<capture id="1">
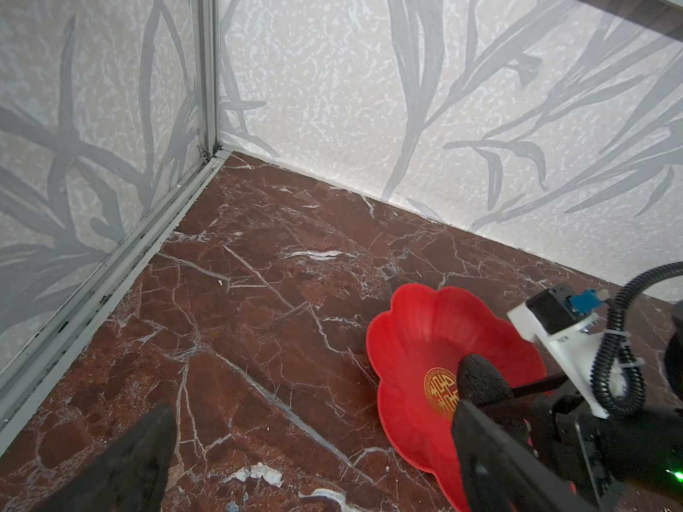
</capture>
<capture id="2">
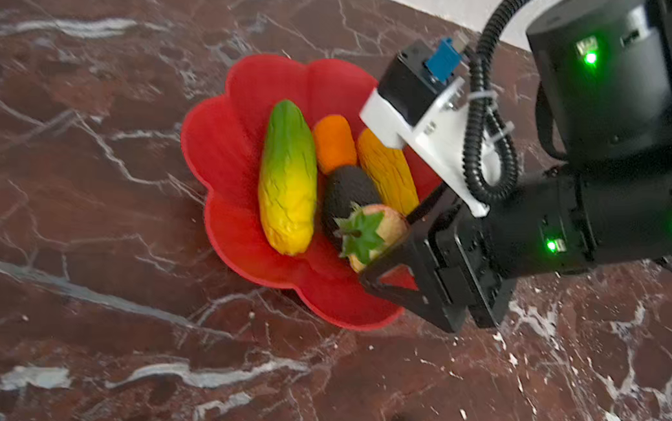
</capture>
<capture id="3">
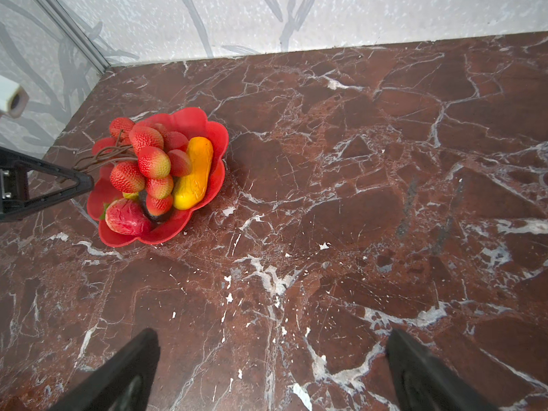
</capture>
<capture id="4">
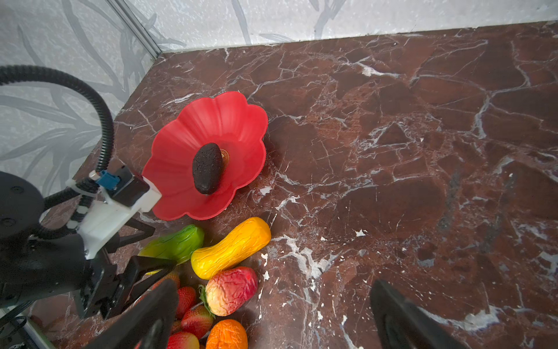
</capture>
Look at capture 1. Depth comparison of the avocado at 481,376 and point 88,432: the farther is the avocado at 481,376.
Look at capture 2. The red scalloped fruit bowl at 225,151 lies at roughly 0.372 metres from the camera.
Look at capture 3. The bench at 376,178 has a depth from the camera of 0.336 metres.
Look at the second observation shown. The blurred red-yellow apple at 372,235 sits 0.306 metres from the camera.
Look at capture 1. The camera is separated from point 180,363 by 0.304 metres.
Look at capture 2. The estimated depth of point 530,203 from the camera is 0.222 metres.
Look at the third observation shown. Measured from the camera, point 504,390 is 0.218 metres away.
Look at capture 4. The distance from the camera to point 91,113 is 0.607 metres.
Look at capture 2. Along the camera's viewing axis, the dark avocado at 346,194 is 0.364 metres out.
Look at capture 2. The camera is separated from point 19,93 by 0.370 metres.
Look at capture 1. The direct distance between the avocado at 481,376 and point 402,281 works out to 0.182 metres.
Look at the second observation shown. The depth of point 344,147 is 0.398 metres.
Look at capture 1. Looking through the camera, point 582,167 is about 0.558 metres away.
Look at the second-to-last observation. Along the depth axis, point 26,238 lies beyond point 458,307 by 0.202 metres.
